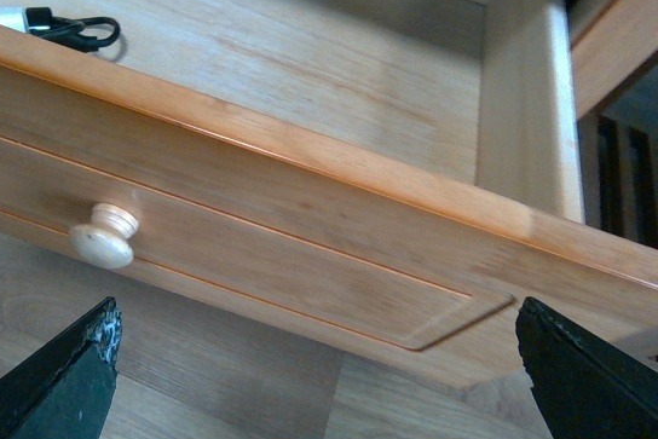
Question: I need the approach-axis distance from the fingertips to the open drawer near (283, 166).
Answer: 4.6 centimeters

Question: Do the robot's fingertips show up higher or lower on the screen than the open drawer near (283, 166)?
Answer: lower

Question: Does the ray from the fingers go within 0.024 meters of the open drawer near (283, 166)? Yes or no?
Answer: yes

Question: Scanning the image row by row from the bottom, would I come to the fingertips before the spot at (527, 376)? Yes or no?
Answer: no

